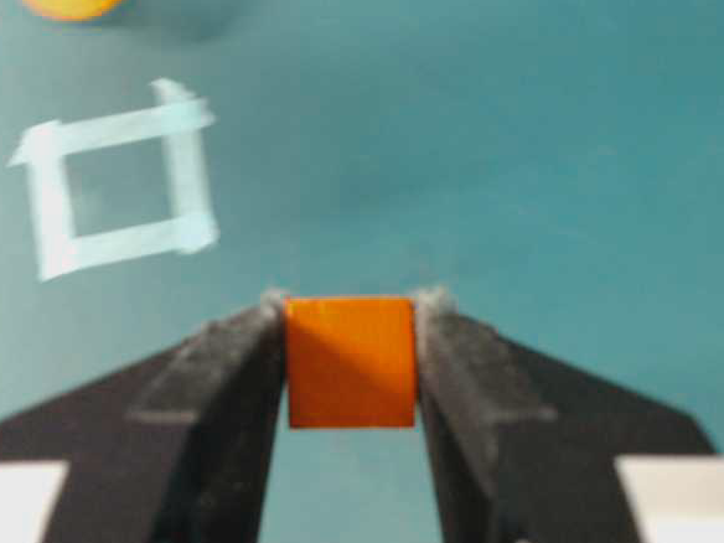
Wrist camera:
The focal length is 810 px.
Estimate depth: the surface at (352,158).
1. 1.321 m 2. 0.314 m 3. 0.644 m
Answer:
2.
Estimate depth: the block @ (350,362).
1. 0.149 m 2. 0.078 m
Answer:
1.
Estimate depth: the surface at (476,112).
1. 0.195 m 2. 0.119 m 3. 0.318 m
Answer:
3.
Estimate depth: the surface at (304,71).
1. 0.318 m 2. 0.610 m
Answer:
1.
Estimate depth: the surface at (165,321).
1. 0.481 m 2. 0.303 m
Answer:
2.
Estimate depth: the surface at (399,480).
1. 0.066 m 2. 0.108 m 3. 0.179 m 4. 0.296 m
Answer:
4.
